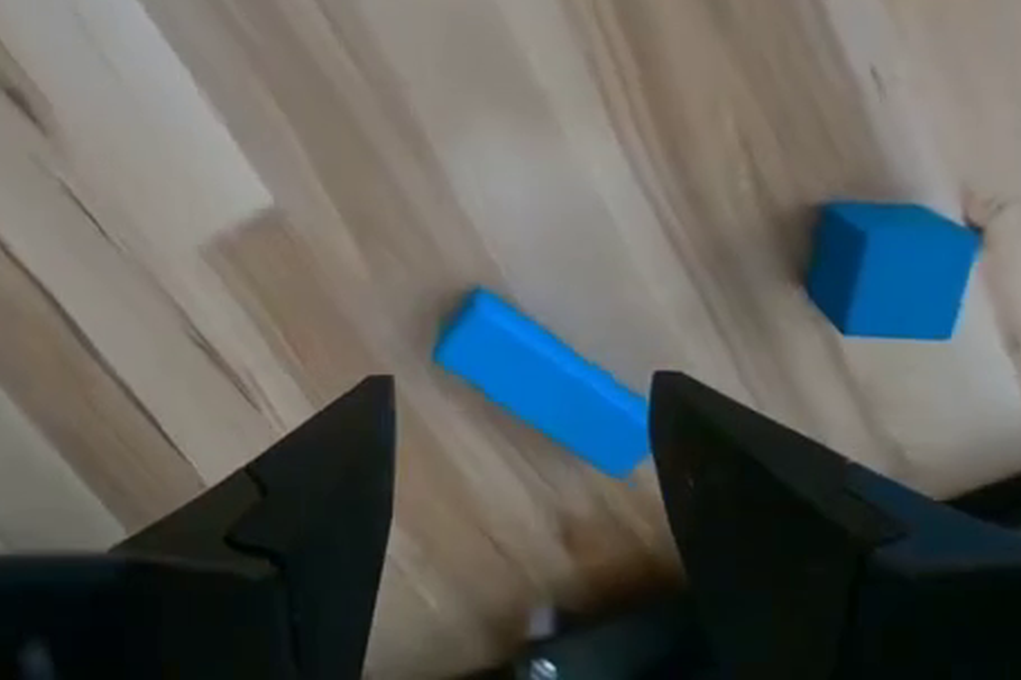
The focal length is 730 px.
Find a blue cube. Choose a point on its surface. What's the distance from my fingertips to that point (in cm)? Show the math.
Where the fingertips would meet: pixel (534, 402), depth ≈ 10.9 cm
Blue cube: pixel (889, 270), depth ≈ 18.9 cm
Ahead = object depth − fingertip depth = 18.9 − 10.9 = 8.0 cm
Right of the fingertips ≈ 10.1 cm
Down from the fingertips ≈ -2.0 cm
Total distance = √(ahead² + right² + down²) = √(8.0² + 10.1² + (-2.0)²) = 13.0 cm
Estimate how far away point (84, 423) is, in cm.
26.2
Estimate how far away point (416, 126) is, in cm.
21.4
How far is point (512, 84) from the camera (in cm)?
20.8
